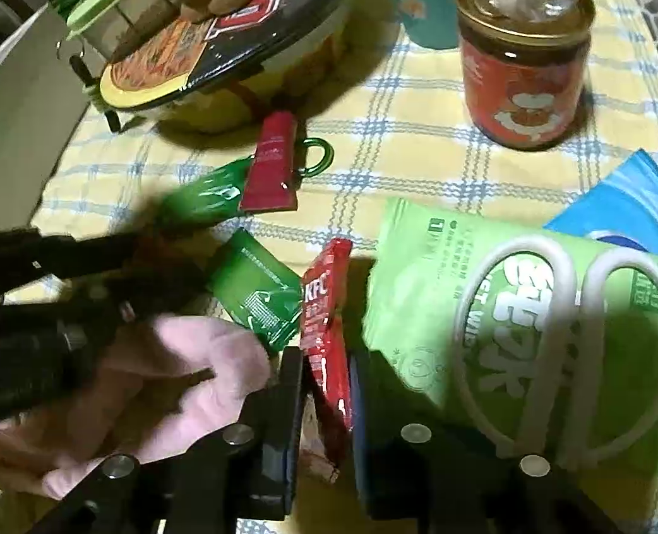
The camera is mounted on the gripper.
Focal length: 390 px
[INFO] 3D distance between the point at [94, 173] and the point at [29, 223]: 9.1 cm
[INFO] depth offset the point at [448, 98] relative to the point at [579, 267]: 5.5 cm
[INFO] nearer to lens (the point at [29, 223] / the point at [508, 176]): the point at [508, 176]
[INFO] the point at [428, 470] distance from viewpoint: 6.4 cm
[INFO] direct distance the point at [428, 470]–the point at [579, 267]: 8.0 cm
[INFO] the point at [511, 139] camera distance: 13.3 cm
